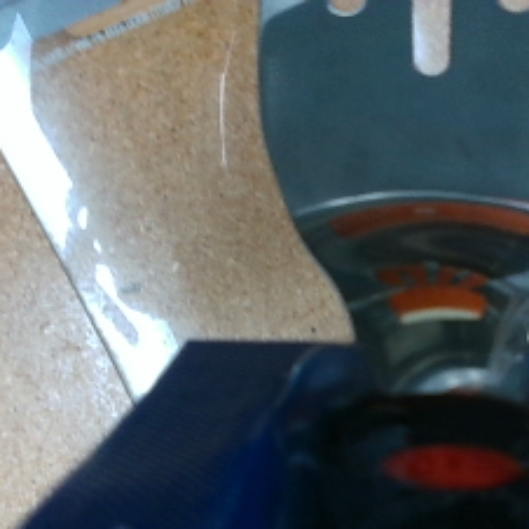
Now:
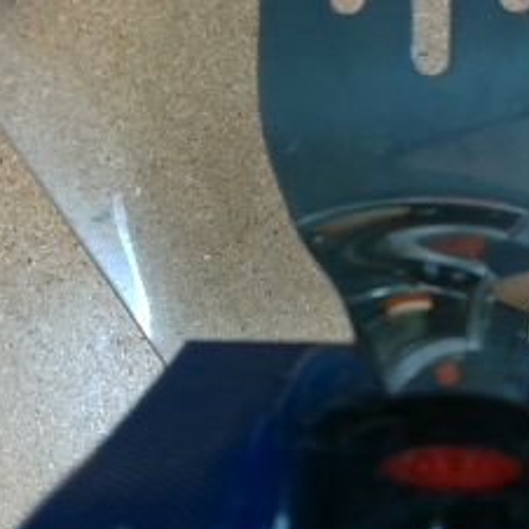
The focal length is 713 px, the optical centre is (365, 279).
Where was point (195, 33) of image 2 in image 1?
[247, 93]
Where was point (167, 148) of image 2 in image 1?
[201, 212]
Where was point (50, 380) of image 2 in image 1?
[43, 445]
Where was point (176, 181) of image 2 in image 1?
[206, 249]
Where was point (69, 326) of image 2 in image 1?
[70, 390]
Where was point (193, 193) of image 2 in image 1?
[222, 263]
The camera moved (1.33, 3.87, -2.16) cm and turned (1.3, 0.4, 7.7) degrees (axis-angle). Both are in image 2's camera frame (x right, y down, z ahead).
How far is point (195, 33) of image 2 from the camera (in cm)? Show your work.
In image 1: (247, 93)
Lens distortion: small
Corrected for the turn = (247, 93) rotated by (-1.3, -0.4, -7.7) degrees = (220, 128)
Parallax in y = 128 - 33 = 95 px
Pixels from centre = 128 - 279 = -151 px
Depth = (focal length * move down - pixels from centre * move ahead) / parallax = (713 * 3.87 - (-151) * (-2.16)) / 95 = (2759.31 - 326.16) / 95 = 2433.15 / 95 = 25.6 cm
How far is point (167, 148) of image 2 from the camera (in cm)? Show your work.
In image 1: (201, 212)
Lens distortion: small
Corrected for the turn = (201, 212) rotated by (-1.3, -0.4, -7.7) degrees = (190, 251)
Parallax in y = 251 - 148 = 103 px
Pixels from centre = 251 - 279 = -28 px
Depth = (focal length * move down - pixels from centre * move ahead) / parallax = (713 * 3.87 - (-28) * (-2.16)) / 103 = (2759.31 - 60.48) / 103 = 2698.83 / 103 = 26.2 cm
